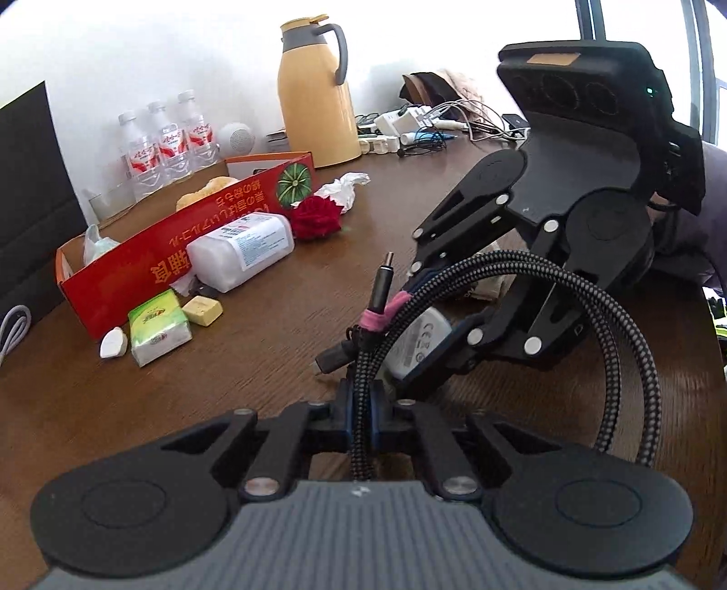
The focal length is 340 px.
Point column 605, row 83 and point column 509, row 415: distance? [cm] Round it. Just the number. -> 16
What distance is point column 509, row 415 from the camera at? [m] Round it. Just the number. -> 0.15
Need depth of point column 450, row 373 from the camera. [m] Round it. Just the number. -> 0.15
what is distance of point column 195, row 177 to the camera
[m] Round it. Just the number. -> 0.48
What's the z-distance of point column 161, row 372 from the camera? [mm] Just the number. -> 208
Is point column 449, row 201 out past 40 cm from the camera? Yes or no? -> no
